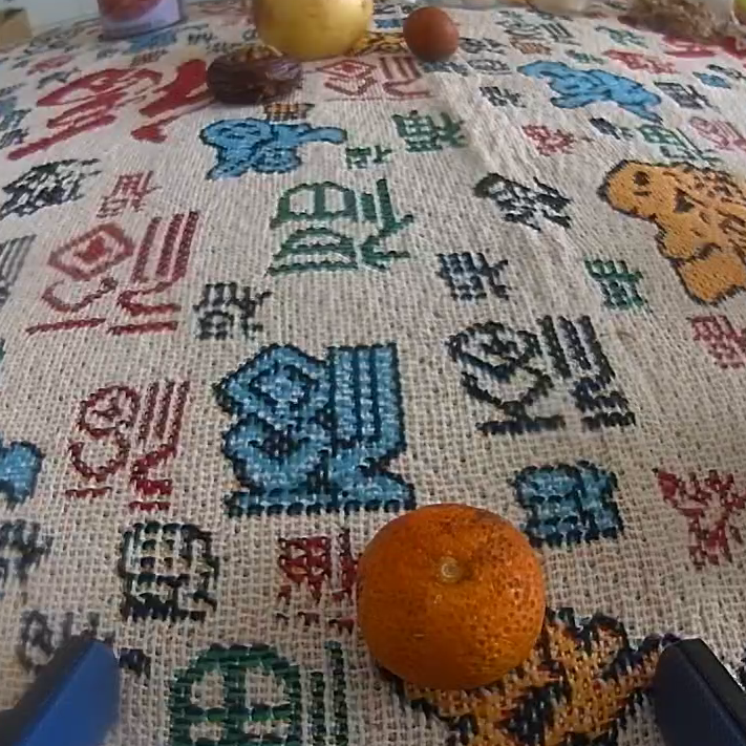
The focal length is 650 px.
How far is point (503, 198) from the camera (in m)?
0.204
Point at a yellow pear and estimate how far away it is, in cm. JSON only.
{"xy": [313, 7], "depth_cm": 26.5}
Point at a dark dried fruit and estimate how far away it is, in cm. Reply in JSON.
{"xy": [252, 76], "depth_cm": 25.0}
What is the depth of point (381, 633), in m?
0.101
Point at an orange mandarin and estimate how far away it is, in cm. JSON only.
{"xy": [451, 595], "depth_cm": 9.7}
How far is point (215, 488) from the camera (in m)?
0.136
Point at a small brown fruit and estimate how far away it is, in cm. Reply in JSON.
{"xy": [430, 32], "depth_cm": 27.8}
